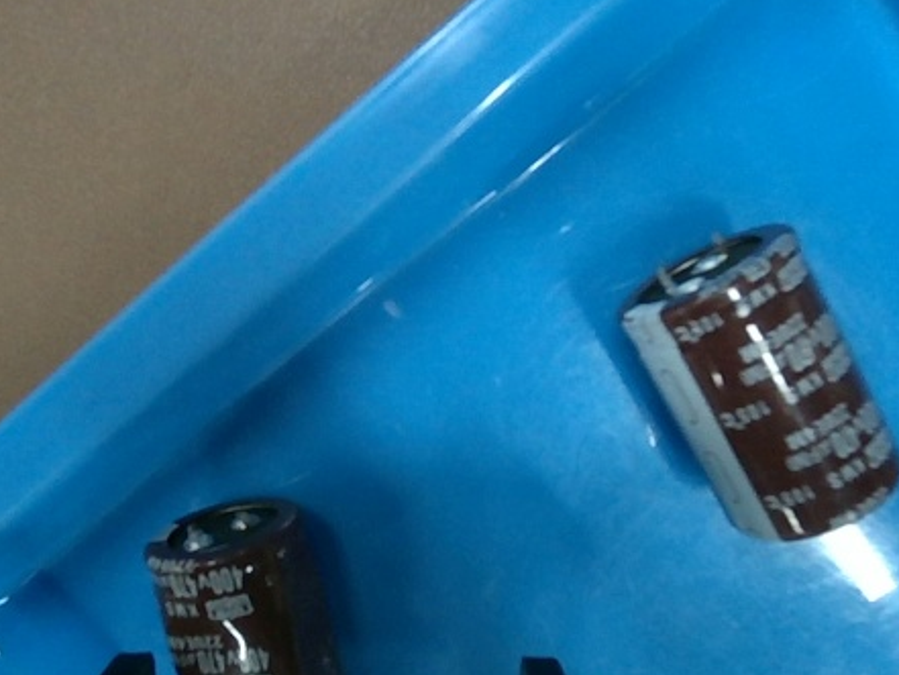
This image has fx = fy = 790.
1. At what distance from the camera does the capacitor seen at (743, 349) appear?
Approximately 11.8 centimetres.
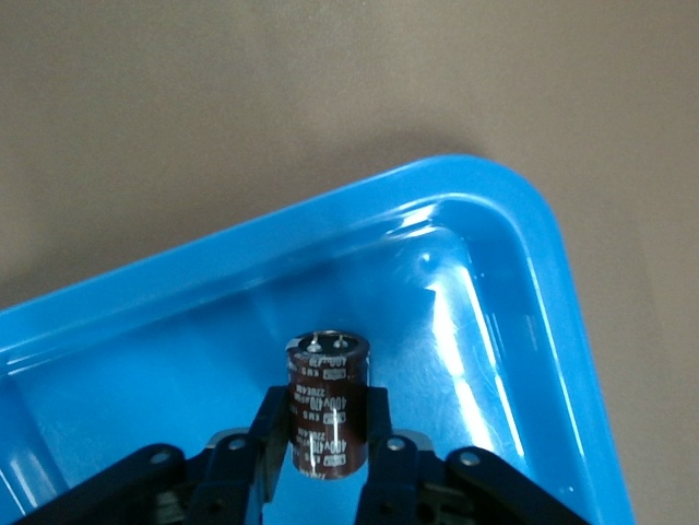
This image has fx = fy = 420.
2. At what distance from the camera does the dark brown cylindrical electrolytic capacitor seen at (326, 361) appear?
Approximately 13.8 centimetres.
